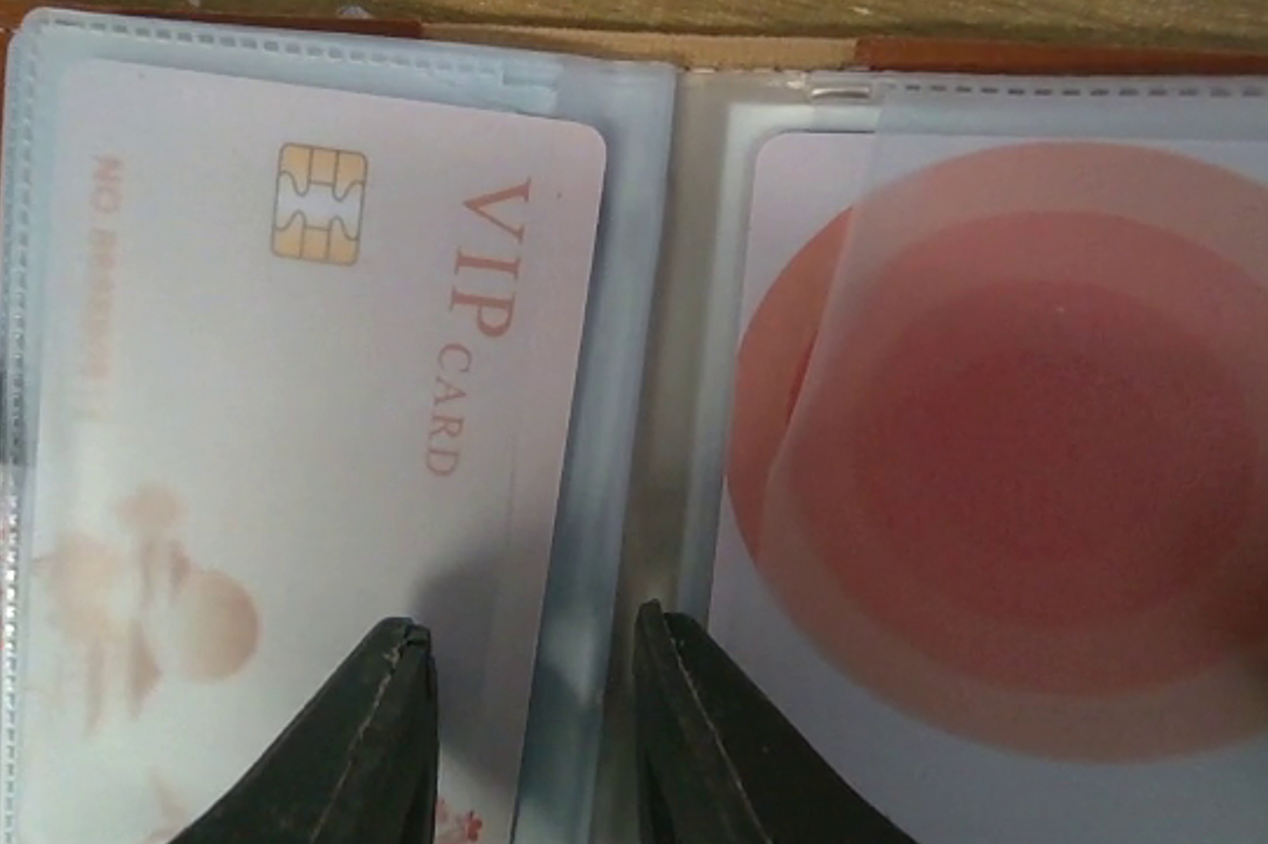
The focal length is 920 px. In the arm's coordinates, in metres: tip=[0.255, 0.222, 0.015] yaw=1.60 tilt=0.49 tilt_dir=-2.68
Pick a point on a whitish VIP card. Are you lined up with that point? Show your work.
Whitish VIP card: pixel (319, 291)
Going straight down, the gripper lands at: (537, 668)
Gap right in the image ~ -0.020 m
Gap up in the image ~ 0.040 m
Image right, in the arm's axes = (cos(yaw), sin(yaw)) = (cos(1.60), sin(1.60)) = (-0.029, 1.000)
Image up, in the arm's axes = (-sin(yaw), cos(yaw)) = (-1.000, -0.029)
Move = gap right * image right + gap up * image up = -0.020 * (-0.029, 1.000) + 0.040 * (-1.000, -0.029) = (-0.039, -0.021) m
Target = tip + move = (0.255, 0.222) + (-0.039, -0.021) = (0.216, 0.201) m
Length of the move = sqrt((-0.039)**2 + (-0.021)**2) = 0.044 m
Lined up (within 0.02 m)? 0.044 >= 0.02, so no
